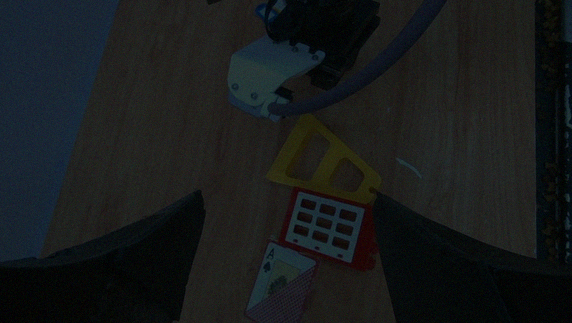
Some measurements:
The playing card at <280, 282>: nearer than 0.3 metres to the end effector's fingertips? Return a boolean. true
